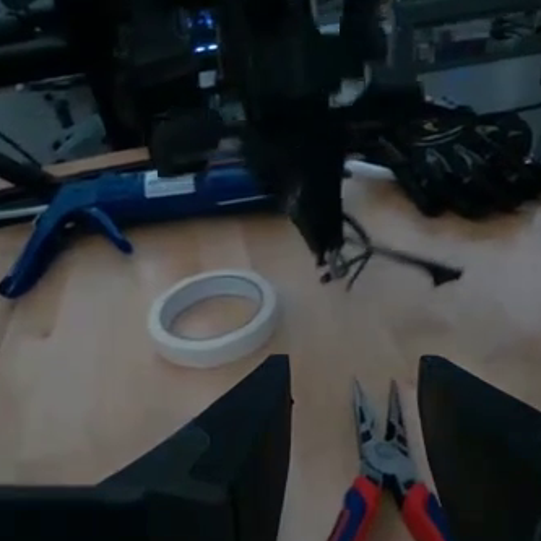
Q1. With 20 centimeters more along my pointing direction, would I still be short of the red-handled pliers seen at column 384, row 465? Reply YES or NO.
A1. NO

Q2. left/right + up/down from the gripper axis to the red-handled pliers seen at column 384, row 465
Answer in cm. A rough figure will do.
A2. right by 3, down by 13

